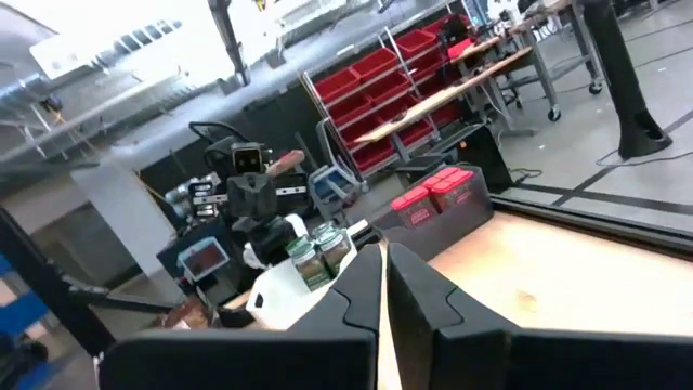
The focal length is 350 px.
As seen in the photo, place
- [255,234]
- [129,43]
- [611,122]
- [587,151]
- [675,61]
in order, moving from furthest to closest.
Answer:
[129,43] → [675,61] → [611,122] → [587,151] → [255,234]

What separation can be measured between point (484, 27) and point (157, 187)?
4.290 metres

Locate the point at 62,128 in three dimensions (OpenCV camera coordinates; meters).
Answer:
(-3.234, -0.764, 3.929)

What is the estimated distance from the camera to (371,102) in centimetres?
407.6

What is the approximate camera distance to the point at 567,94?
381.1cm

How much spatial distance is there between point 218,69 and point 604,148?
13.393ft

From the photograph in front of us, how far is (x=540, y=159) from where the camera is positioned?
2.738 meters

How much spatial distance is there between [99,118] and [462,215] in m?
4.809

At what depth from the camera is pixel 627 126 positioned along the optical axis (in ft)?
6.758

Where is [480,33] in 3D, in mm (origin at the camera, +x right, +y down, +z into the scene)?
(1378, -1673, 3568)

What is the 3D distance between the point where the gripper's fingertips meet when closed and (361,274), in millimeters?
29

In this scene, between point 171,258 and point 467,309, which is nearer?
point 467,309

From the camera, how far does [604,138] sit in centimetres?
249.5

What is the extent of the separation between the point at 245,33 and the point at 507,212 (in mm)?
4172

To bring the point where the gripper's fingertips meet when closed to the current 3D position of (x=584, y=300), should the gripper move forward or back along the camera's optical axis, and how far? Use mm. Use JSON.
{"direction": "forward", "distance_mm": 229}

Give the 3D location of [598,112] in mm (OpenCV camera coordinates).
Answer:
(2162, -716, 2964)

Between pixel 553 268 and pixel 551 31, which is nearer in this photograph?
pixel 553 268

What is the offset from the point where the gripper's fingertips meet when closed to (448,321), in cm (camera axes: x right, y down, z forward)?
(0.7, 0.3, -4.9)

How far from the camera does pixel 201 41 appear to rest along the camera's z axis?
3.938m

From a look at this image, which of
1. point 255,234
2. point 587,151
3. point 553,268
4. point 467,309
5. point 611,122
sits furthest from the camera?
point 611,122

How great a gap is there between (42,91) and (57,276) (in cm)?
419.3

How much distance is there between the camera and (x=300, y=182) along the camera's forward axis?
1.914ft

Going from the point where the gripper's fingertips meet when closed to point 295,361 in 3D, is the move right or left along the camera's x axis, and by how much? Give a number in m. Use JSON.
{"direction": "left", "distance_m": 0.016}

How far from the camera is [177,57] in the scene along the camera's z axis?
13.153ft

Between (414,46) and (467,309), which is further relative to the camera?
(414,46)

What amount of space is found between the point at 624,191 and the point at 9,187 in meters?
6.004

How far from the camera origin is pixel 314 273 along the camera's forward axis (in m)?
0.555
